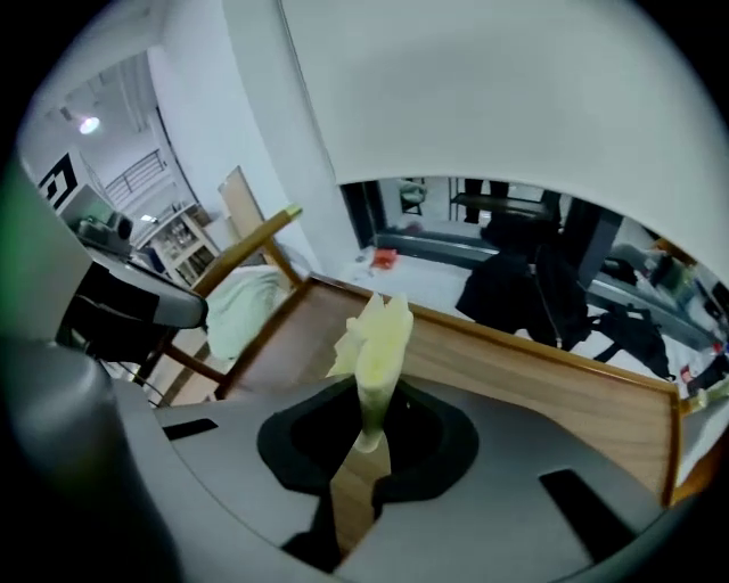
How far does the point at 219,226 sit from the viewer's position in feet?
3.640

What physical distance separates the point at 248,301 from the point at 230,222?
1.045 m

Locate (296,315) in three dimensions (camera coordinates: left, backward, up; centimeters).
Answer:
(12.8, -28.3, -4.4)

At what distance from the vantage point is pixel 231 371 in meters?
0.227

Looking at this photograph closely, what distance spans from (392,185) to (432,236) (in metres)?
0.427

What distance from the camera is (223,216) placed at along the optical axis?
111.9cm

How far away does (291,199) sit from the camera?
1.715 ft

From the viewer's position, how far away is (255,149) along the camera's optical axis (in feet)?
1.372

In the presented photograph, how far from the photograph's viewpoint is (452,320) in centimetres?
18.8

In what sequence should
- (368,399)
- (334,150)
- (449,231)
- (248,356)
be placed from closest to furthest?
(368,399), (248,356), (334,150), (449,231)

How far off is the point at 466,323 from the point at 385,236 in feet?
2.440

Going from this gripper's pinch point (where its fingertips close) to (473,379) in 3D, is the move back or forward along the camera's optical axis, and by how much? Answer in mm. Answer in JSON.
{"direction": "forward", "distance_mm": 45}

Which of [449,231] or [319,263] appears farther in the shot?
[449,231]

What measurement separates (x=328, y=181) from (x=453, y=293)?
2.096 ft

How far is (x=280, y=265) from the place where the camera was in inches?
11.37

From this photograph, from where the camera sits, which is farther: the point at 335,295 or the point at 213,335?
the point at 213,335

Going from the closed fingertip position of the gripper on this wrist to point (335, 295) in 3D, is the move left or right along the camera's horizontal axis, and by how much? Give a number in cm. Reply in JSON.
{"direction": "left", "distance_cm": 5.3}

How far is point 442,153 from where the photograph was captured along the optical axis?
0.347 meters

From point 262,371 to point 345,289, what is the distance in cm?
18.5

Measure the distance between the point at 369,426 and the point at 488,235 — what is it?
2.878 feet

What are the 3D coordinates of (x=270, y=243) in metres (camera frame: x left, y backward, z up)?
(0.168, -0.260, 0.080)

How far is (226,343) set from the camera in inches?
20.58

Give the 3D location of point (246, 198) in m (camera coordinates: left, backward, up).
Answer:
(0.620, -0.691, 0.459)

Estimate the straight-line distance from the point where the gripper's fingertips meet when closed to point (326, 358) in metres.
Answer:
0.129

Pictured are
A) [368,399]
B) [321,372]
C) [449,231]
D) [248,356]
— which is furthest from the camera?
[449,231]

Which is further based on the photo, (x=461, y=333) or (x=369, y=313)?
(x=461, y=333)

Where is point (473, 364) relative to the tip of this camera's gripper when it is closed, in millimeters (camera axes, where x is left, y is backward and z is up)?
(-117, -55, -27)
